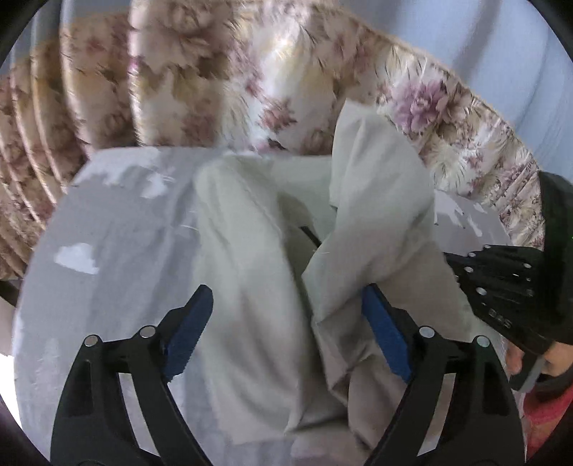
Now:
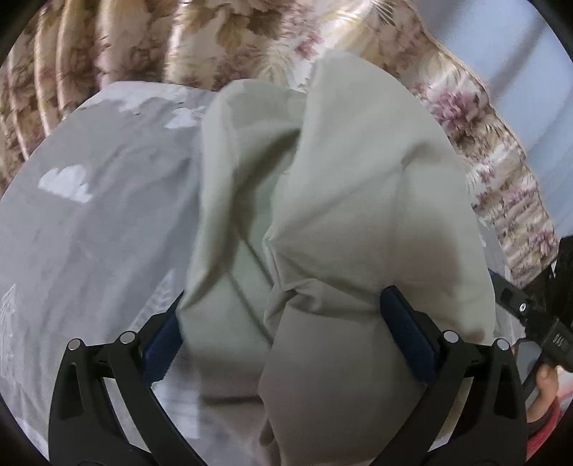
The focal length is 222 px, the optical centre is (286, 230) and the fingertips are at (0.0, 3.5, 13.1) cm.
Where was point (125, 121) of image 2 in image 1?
[111, 195]
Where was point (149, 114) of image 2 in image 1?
[129, 185]
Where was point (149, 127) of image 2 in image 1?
[130, 199]
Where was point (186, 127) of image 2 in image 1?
[159, 194]
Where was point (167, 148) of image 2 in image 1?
[146, 219]
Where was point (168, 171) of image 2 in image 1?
[149, 242]
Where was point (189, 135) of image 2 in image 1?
[163, 203]
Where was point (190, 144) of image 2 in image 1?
[165, 212]
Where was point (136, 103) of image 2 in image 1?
[117, 174]
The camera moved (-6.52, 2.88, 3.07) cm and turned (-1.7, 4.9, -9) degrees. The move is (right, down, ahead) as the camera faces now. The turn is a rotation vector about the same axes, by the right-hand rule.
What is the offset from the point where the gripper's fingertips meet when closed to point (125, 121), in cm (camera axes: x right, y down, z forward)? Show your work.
Match in image 1: (111, 195)
Lens distortion: too large to triangulate
Depth ≈ 16.7 cm
Right of the camera ≈ -17.2 cm
Down from the camera ≈ -11.5 cm
Offset = (right, down, depth) - fingertips = (-17.2, -11.5, 16.7) - (0.0, 3.5, 13.1) = (-17.2, -15.0, 3.6) cm
If I closed now, would that point be between the fingertips? no
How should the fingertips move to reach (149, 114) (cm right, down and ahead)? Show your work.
Match in image 1: (129, 185)
Lens distortion: too large to triangulate
Depth ≈ 18.4 cm
Right of the camera ≈ -15.1 cm
Down from the camera ≈ -12.7 cm
Offset = (right, down, depth) - fingertips = (-15.1, -12.7, 18.4) - (0.0, 3.5, 13.1) = (-15.1, -16.2, 5.3) cm
If I closed now, would that point be between the fingertips? no
